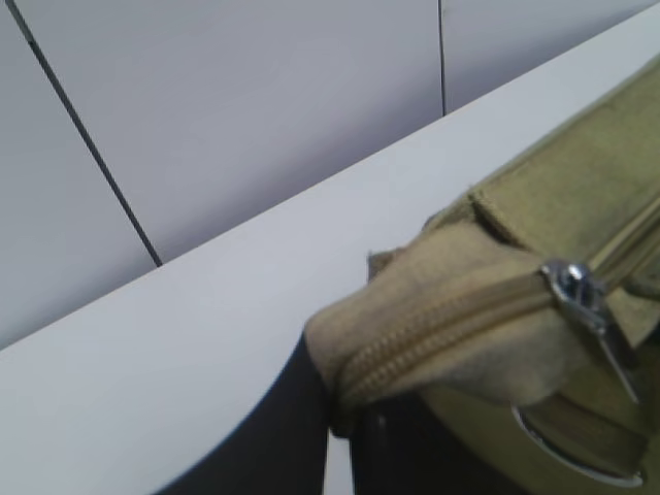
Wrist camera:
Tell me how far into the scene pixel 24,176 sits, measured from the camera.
I'd estimate 36.7 cm.
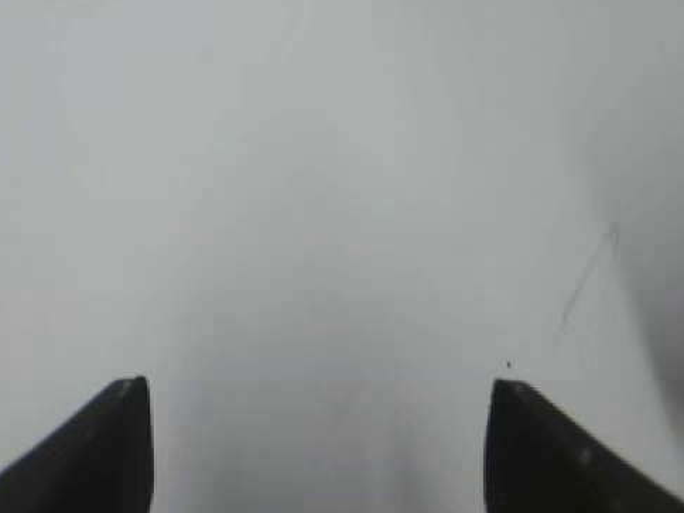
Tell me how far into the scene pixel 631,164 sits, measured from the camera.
I'd estimate 29.5 cm.
